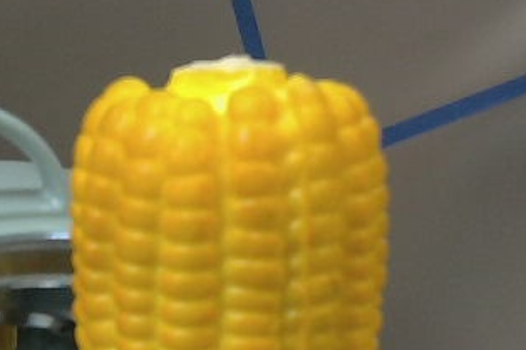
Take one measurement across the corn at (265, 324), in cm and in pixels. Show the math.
Real size ≈ 4.7 cm
Opposite edges: (77, 324), (379, 324)
Size in pixels = 379 - 77 = 302 px
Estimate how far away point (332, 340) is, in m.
0.114
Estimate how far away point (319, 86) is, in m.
0.114
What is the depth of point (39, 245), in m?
0.217
